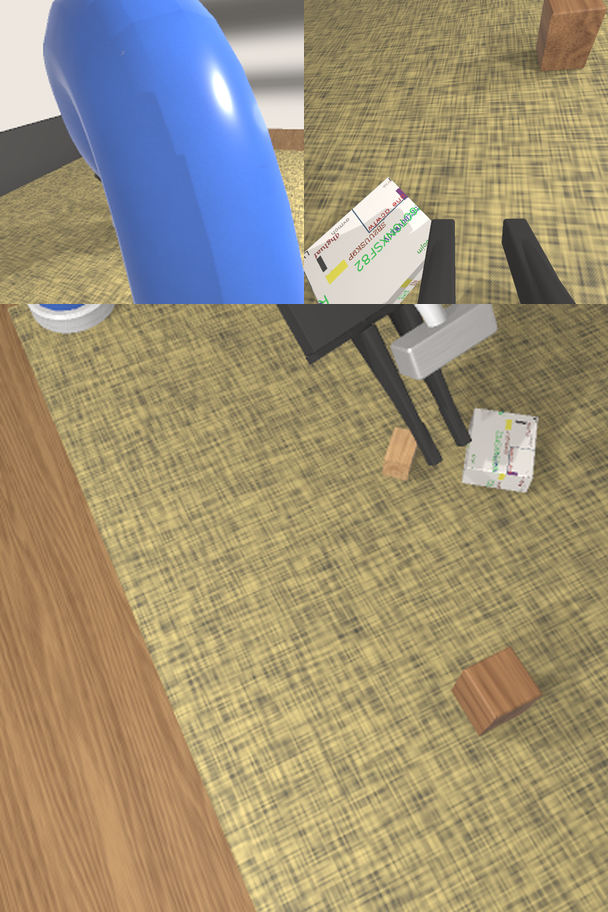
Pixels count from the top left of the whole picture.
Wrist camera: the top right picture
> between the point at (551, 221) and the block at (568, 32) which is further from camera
block at (568, 32)
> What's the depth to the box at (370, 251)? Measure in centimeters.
11.6
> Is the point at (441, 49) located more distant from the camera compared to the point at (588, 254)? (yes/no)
Yes
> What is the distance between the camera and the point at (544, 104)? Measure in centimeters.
18.3
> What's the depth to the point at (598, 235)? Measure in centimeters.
12.3
